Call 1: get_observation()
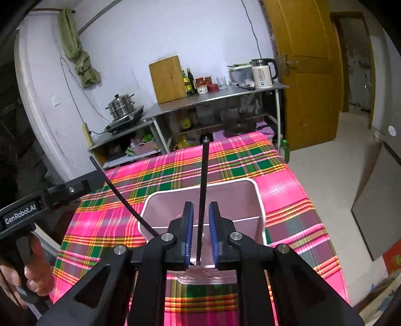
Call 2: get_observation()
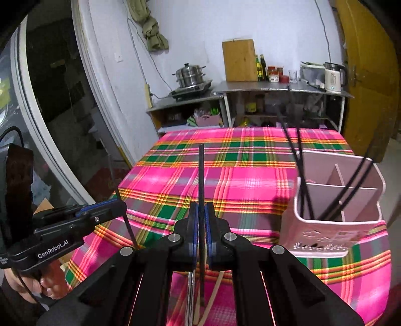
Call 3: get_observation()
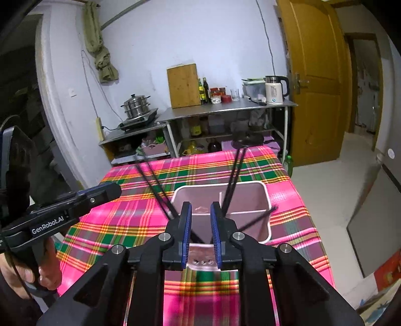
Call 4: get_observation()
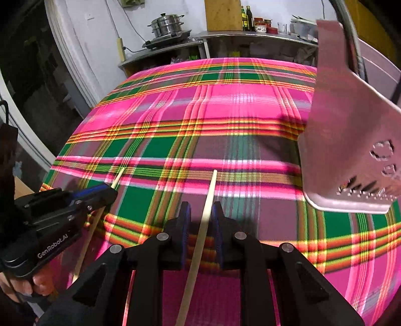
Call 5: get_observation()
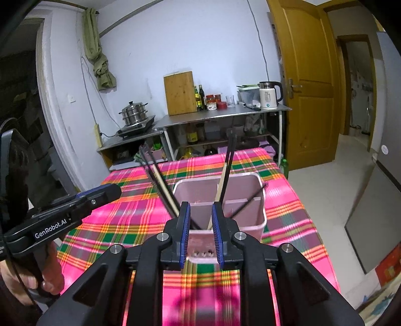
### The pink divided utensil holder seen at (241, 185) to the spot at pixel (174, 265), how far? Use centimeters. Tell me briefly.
The distance is about 23.0 cm.

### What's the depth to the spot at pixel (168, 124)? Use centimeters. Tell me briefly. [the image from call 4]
Close to 21.0 cm.

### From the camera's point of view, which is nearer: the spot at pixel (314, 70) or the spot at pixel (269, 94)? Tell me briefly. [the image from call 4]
The spot at pixel (269, 94) is closer to the camera.

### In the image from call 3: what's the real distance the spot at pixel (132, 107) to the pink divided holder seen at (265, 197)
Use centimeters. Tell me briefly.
Just about 141.6 cm.

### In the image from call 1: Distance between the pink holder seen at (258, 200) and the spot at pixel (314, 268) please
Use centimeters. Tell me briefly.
Estimated: 18.1 cm.

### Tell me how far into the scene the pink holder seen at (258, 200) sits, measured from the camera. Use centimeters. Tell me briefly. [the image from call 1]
Roughly 15.9 cm from the viewpoint.

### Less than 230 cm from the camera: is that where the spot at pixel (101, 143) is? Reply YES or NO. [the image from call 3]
YES.

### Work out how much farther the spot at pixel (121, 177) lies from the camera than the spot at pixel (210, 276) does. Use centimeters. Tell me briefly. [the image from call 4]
7.5 cm.

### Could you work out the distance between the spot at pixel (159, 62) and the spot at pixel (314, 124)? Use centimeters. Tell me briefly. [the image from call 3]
Around 171.7 cm.

